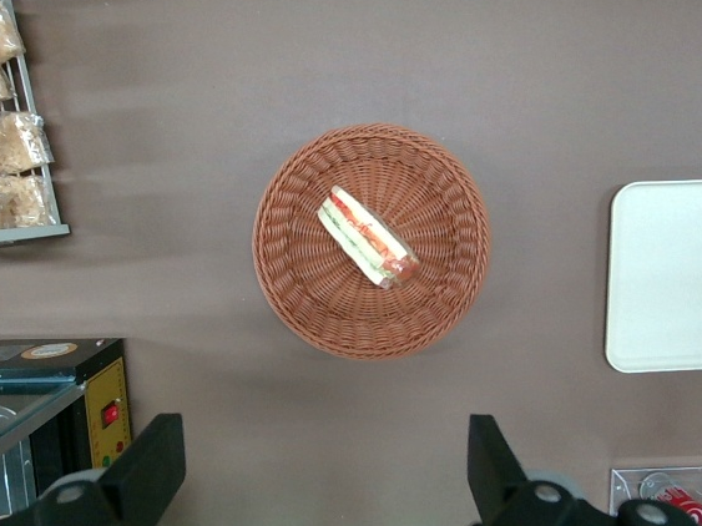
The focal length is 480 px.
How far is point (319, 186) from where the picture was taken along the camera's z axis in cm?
59.3

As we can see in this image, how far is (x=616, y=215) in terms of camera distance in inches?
23.99

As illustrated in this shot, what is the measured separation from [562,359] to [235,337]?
17.44 inches

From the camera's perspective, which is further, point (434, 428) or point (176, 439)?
point (434, 428)

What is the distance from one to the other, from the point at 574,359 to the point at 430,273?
0.779 feet

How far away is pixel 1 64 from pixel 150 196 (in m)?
0.207

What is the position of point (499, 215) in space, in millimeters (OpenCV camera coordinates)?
(192, -62, 619)

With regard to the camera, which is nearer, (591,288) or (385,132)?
(385,132)

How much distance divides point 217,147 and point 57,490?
21.82 inches

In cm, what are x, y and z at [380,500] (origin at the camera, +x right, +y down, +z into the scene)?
(4.2, 33.4, 67.4)

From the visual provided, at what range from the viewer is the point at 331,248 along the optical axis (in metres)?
0.613

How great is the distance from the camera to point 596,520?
0.316 feet

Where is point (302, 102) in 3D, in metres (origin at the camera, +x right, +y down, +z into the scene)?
(-0.060, -0.198, 0.601)

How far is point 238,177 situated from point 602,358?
1.775ft

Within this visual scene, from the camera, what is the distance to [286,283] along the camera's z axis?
59.4cm

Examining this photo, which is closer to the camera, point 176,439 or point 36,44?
point 176,439

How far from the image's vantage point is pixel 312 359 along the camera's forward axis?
647 mm

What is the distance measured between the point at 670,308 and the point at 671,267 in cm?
5.6

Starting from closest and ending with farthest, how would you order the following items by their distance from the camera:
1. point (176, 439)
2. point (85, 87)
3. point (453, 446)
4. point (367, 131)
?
1. point (176, 439)
2. point (367, 131)
3. point (85, 87)
4. point (453, 446)

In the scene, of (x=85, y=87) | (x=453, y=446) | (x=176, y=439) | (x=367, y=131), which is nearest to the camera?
(x=176, y=439)

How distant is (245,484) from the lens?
26.50 inches

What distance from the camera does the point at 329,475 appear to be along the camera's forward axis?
2.194 feet

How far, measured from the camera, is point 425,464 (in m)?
0.667
